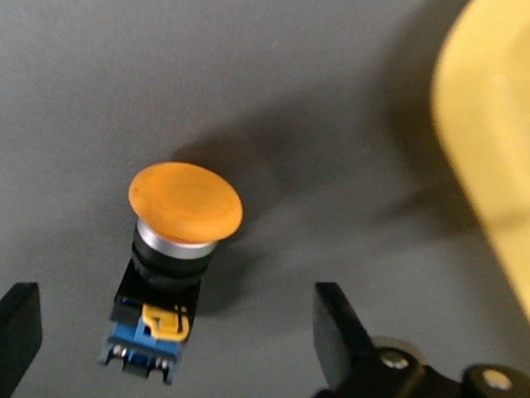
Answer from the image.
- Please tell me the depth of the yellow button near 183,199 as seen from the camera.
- About 6 inches
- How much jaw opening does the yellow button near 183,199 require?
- About 1 inch
